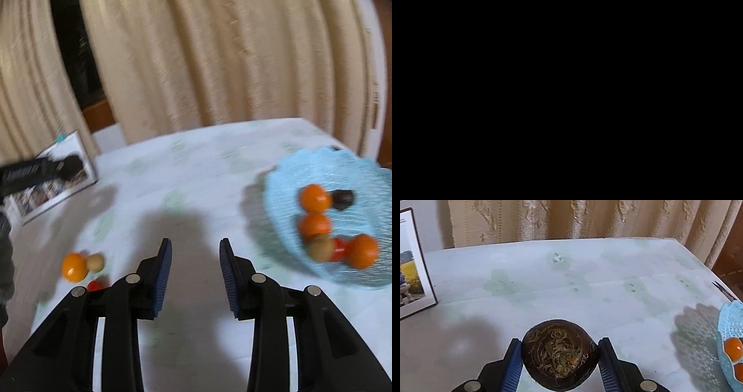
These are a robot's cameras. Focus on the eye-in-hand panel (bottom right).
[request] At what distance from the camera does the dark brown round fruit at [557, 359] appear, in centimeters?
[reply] 10.7 centimeters
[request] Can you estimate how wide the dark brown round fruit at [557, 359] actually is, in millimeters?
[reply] 38 millimeters
